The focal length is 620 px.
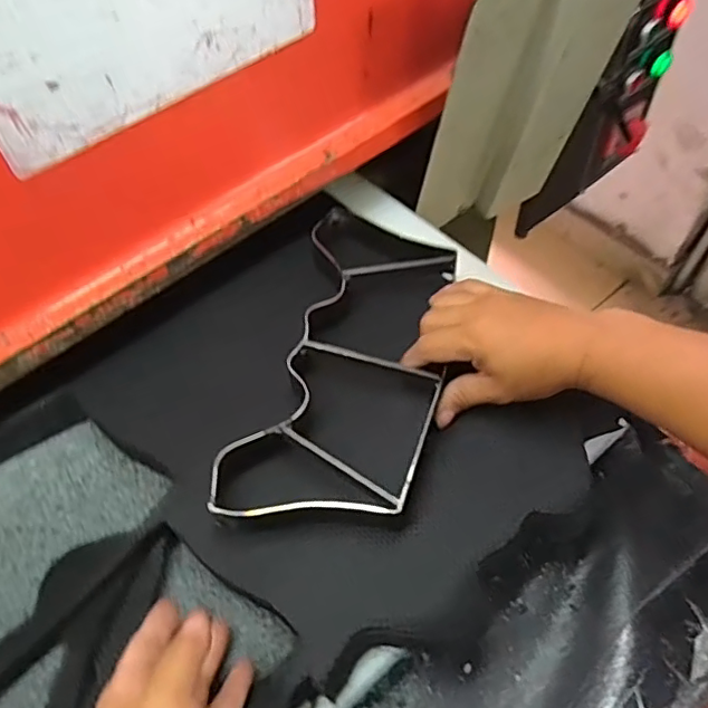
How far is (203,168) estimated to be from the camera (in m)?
0.529

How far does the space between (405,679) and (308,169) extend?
407mm

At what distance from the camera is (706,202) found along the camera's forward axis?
1587 mm

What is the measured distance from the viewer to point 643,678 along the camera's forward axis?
0.403 m

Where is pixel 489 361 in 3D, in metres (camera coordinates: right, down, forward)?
(0.092, 0.005, 0.423)

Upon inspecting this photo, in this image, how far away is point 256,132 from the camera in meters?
0.543

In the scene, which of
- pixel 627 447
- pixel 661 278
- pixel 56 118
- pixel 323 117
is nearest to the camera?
pixel 56 118

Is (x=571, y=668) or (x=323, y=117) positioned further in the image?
(x=323, y=117)

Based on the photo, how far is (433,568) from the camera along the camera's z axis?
15.88 inches

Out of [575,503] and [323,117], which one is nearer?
[575,503]

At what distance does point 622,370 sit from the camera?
389mm

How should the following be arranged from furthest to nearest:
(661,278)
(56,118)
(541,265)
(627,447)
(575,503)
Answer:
(541,265), (661,278), (627,447), (575,503), (56,118)

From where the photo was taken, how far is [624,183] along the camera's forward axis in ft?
5.548

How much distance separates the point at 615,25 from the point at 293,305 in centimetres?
37.4

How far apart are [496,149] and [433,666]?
1.615 ft

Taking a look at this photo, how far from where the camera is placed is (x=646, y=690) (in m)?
0.397

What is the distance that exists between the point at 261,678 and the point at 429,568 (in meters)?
0.127

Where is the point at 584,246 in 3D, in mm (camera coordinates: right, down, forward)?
(707, -330, 1912)

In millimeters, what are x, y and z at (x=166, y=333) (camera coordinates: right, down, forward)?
(-157, -17, 521)

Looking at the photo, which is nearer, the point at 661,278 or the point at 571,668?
the point at 571,668

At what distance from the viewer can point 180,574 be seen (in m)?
0.435

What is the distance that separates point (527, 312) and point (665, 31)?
0.515m

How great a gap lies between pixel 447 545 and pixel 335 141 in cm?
35.8
